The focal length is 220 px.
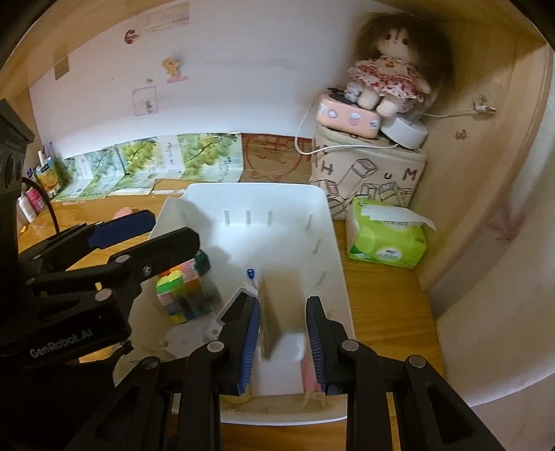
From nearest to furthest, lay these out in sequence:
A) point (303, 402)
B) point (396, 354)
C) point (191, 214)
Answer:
point (303, 402) → point (396, 354) → point (191, 214)

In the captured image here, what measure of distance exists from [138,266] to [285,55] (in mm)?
424

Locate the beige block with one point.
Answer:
(280, 309)

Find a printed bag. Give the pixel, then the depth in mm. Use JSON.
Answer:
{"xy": [370, 179], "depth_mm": 346}

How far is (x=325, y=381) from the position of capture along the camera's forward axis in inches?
2.36

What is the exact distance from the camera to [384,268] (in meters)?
0.34

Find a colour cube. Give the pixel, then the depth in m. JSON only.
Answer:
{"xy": [183, 291], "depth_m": 0.228}

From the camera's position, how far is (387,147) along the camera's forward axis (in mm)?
302

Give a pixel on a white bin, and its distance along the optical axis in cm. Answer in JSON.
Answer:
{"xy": [251, 188], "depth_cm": 34.0}

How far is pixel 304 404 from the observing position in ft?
0.57

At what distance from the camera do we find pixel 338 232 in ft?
1.30

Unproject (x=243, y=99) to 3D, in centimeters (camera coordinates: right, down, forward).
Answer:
(-6.9, -25.8, 39.9)

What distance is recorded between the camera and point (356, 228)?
1.066ft

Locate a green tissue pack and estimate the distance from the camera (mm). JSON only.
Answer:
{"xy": [387, 240], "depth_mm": 309}

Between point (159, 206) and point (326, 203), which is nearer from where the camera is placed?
point (326, 203)

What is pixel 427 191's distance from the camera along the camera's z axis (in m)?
0.31

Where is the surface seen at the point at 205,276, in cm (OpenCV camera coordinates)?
(-10.7, 7.5, 31.4)

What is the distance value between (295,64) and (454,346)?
54.4cm

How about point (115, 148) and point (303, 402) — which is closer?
point (303, 402)

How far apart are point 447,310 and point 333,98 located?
38.6 cm

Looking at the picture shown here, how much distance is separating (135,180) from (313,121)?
0.47m

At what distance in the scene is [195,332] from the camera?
0.23m
